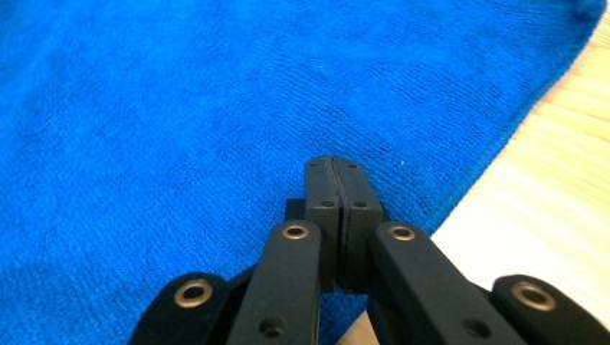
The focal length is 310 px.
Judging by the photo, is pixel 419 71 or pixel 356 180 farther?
pixel 419 71

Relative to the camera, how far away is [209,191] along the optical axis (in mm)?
142

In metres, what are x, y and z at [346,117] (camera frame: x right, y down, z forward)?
(0.020, -0.026, 0.148)

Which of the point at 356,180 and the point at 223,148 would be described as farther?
the point at 223,148

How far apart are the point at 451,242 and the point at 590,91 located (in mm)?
104

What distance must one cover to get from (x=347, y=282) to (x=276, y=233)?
0.082ft

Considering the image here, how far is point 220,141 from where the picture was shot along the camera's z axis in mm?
161

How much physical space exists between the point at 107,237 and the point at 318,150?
100 millimetres

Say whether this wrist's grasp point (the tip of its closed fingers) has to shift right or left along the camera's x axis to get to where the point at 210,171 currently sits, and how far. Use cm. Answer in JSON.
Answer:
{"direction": "left", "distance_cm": 5.4}

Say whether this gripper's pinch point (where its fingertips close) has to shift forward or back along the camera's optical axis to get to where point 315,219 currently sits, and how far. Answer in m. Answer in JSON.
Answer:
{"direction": "back", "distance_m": 0.034}

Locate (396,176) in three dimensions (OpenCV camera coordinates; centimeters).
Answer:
(3.6, 0.1, 12.1)

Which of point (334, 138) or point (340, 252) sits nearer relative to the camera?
point (340, 252)

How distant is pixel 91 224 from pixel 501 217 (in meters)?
0.178

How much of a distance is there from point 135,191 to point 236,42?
0.104 metres

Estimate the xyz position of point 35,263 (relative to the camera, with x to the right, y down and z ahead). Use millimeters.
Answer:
(-114, 39, 132)

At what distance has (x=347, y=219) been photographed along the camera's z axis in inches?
3.04

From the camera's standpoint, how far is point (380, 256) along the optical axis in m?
0.068

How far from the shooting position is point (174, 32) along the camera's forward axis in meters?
0.199

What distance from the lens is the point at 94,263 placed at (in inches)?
5.01

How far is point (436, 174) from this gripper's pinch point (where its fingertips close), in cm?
4.1

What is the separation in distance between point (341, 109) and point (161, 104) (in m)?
0.103

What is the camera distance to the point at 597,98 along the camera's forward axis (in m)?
0.140

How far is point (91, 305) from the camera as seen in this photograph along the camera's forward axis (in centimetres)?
11.5

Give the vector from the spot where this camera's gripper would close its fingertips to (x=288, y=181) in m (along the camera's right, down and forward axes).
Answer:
(-0.016, -0.002, 0.022)

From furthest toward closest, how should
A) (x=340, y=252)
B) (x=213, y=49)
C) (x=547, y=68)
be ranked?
(x=213, y=49) > (x=547, y=68) > (x=340, y=252)

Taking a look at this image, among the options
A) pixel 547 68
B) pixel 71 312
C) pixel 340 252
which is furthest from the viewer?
pixel 547 68

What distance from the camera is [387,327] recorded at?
66mm
